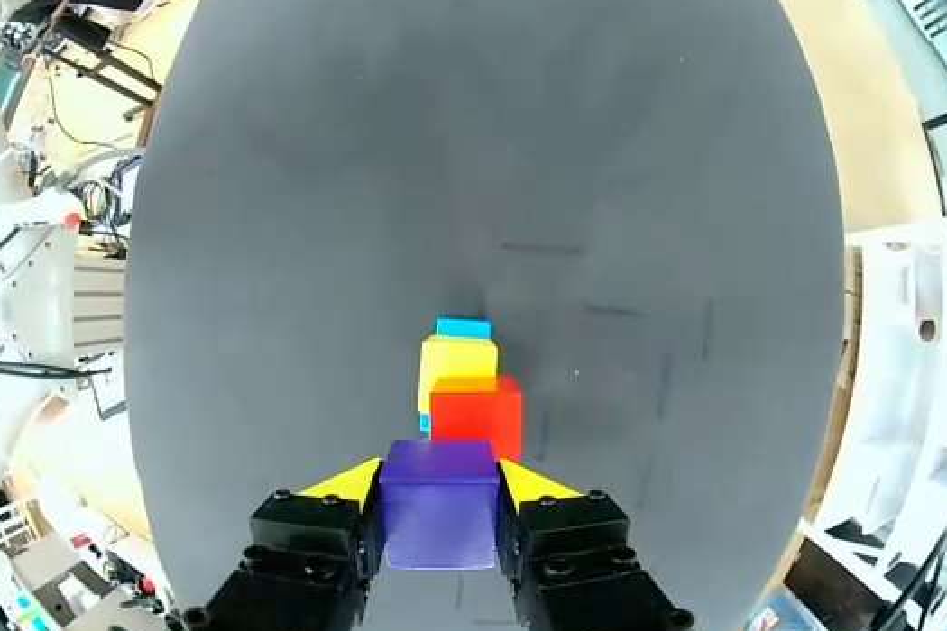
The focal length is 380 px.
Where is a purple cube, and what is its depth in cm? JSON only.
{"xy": [439, 484], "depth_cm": 8.7}
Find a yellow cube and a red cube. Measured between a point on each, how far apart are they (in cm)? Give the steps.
Yellow cube: pixel (448, 356), depth ≈ 15.2 cm
Red cube: pixel (468, 406), depth ≈ 12.3 cm
Offset across the image ≈ 1.6 cm
Depth offset = 15.2 - 12.3 = 2.9 cm
Total distance = √(offset across the image² + depth offset²) = √(1.6² + 2.9²) = 3.3 cm
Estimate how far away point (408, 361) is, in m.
0.244
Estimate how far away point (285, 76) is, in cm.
24.0
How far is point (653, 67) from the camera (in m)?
0.216
